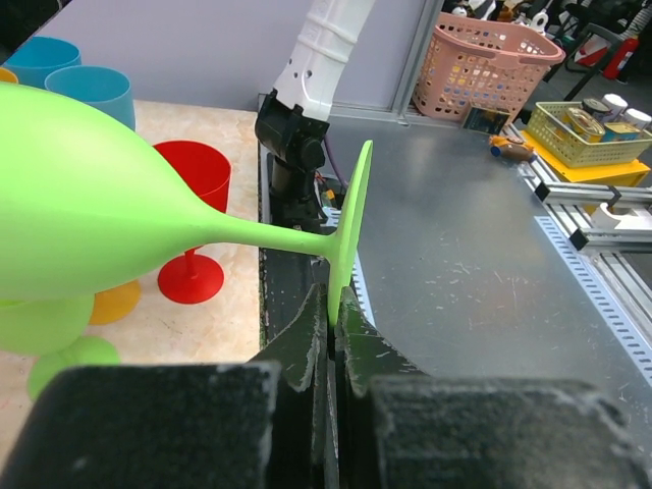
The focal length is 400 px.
Distance of the spot at pixel <423, 21> from the lens? Tell me briefly.
28.7 in, roughly.
Which one is closer up, the spot at pixel <74, 142> or the spot at pixel <542, 46>? Answer in a sentence.
It looks like the spot at pixel <74, 142> is nearer.
How far from the camera would you say the spot at pixel <90, 116> is? Tell me briefly.
Around 5.2 in.
Based on this photo, what's the distance between the spot at pixel <74, 142> and the spot at pixel <90, 116>? Tell me briefly.
Looks like 0.6 in.
How far away from the viewer does the spot at pixel <609, 258> sit? Tell me briefly.
Estimated at 25.6 in.
Any idea how far the spot at pixel <292, 277> is from the spot at pixel <609, 258>? Answer in a sentence.
That's roughly 20.9 in.
How far does the spot at pixel <292, 277> lie from the point of view of this shot? Answer in a sentence.
That's 19.8 in.
